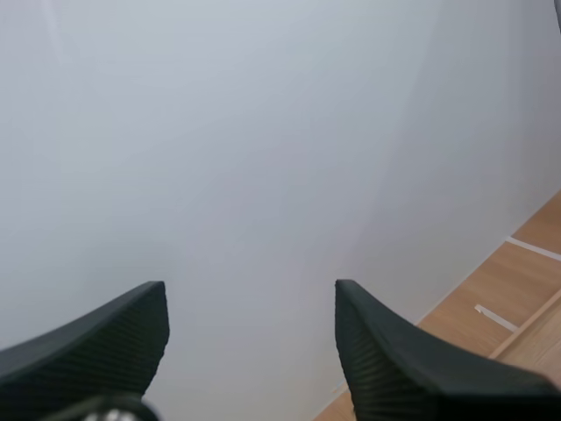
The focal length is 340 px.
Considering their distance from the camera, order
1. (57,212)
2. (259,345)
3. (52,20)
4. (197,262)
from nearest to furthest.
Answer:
(52,20)
(57,212)
(197,262)
(259,345)

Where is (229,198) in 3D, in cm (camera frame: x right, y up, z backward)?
(-7.6, 1.3, -45.3)

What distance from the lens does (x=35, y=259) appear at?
391mm

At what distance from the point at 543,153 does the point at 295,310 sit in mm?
580

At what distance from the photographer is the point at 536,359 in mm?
503

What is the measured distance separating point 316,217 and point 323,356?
0.27 m

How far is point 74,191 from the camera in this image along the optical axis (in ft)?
1.27

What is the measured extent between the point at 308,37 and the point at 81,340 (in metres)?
0.45

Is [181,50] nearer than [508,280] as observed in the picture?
Yes

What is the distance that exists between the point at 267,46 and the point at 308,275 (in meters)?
0.34

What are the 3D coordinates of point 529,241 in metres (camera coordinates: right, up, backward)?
(0.478, -0.066, -0.661)

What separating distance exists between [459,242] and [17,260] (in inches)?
27.32

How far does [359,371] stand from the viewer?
0.07 m

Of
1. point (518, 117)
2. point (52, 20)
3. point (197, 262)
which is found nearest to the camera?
point (52, 20)

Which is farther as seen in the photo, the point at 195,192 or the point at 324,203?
the point at 324,203

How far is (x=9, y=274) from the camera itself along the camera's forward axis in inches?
15.19

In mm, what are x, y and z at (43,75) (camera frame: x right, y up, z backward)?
(-254, 138, -353)

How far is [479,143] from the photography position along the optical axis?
0.59 meters

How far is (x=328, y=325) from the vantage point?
1.930ft

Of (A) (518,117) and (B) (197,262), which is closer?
(B) (197,262)

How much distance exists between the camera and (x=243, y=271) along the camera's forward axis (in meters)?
0.49

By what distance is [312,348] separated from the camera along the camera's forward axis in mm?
592

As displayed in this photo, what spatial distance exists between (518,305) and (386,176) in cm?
33.0
